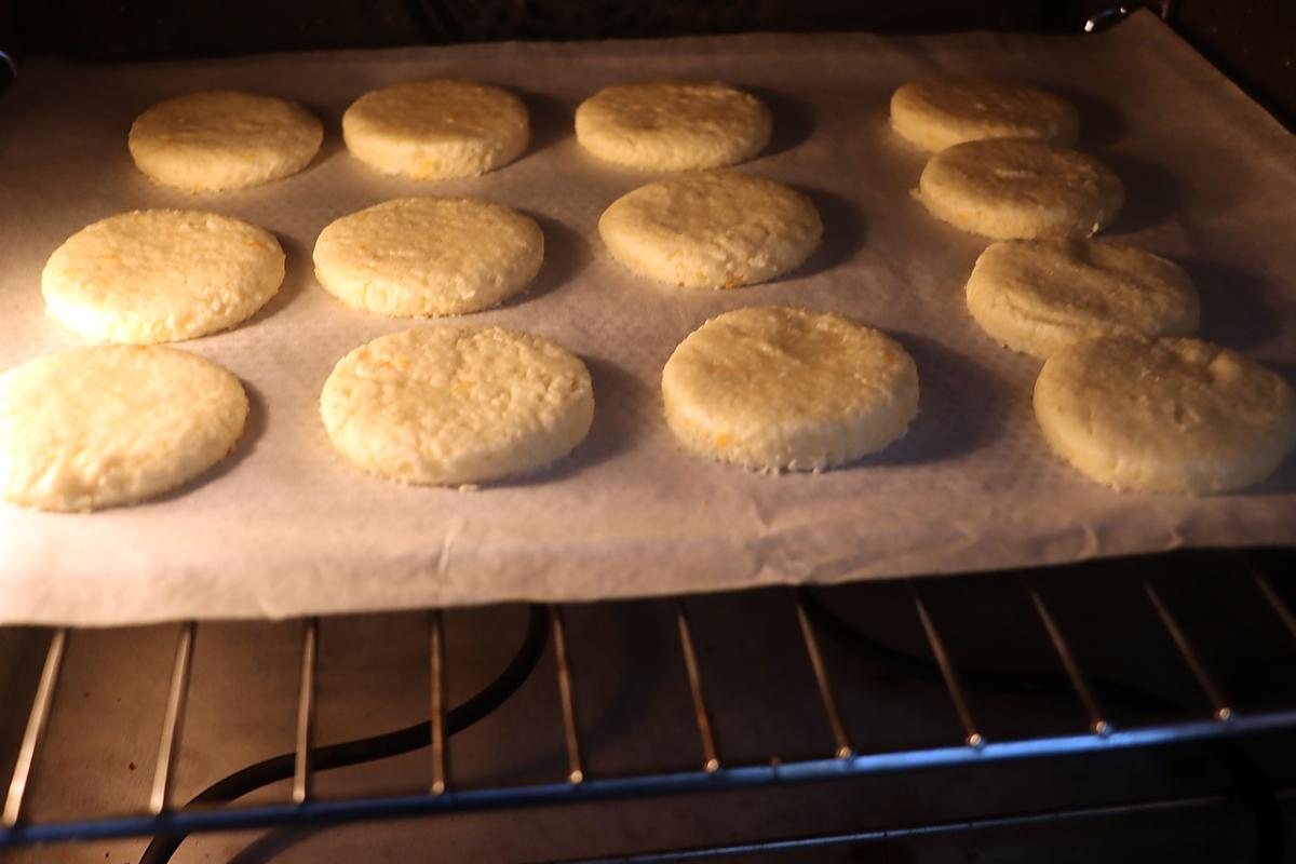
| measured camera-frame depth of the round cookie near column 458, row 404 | 43.1 centimetres |
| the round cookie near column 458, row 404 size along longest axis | 6.5 centimetres |
